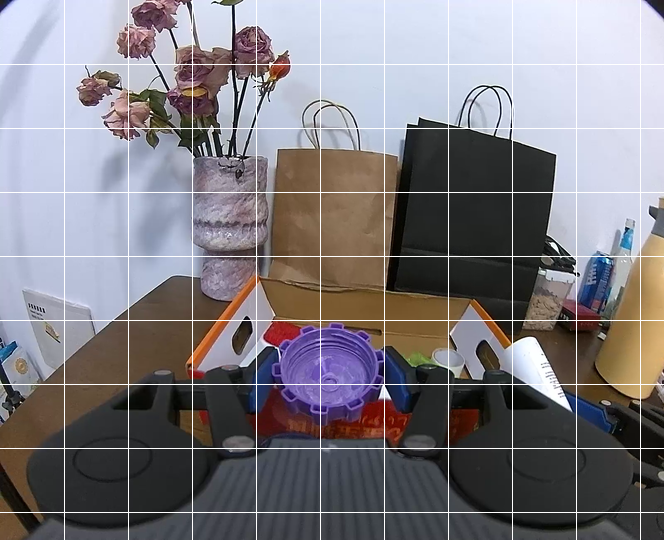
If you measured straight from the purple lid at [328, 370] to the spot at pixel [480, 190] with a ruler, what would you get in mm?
About 406 mm

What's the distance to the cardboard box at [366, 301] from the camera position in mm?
About 450 mm

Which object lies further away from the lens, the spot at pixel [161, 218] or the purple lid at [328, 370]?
The spot at pixel [161, 218]

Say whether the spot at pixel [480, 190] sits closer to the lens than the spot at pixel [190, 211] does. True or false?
True

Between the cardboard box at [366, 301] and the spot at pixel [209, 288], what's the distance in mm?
About 268 mm

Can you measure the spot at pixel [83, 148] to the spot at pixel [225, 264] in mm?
About 534 mm

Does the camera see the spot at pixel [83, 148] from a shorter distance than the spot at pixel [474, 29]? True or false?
False

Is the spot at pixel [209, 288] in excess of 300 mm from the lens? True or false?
True

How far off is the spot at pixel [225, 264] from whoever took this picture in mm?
About 491 mm

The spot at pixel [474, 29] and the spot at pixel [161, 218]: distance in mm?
About 756 mm

